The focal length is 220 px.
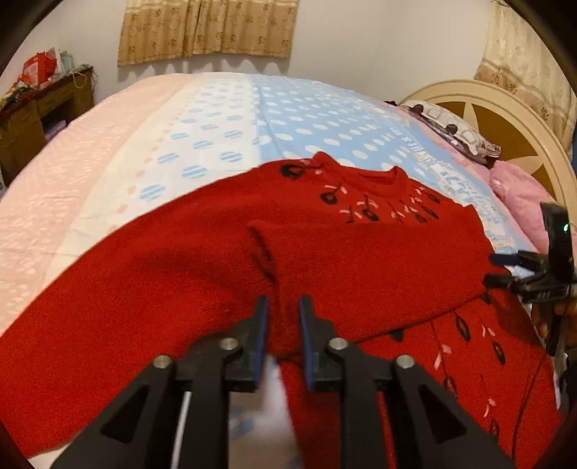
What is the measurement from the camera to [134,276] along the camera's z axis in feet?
0.442

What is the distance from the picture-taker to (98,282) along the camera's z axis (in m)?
0.125

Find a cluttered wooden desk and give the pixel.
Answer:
(39,112)

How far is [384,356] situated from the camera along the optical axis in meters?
0.128

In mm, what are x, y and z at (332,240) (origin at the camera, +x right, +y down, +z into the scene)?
(39, -5, 165)

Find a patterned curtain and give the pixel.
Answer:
(209, 28)

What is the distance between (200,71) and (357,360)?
2047mm

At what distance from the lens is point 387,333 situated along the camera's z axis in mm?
138

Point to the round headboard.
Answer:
(504, 119)

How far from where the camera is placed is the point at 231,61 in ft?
4.205

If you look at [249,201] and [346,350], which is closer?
[346,350]

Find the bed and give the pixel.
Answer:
(89, 173)

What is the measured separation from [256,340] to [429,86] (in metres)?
1.825

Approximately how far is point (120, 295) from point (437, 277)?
0.870 ft

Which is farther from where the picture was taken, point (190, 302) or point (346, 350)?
point (190, 302)

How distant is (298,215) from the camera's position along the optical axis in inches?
7.83

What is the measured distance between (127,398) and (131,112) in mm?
572

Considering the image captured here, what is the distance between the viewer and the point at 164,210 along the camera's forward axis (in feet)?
0.597

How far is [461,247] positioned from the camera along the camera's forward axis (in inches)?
8.04

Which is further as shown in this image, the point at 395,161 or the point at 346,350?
the point at 395,161

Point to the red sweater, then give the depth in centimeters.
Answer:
[361, 260], 16.1 centimeters

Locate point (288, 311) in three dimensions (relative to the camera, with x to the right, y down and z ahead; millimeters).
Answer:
(4, 39, 132)
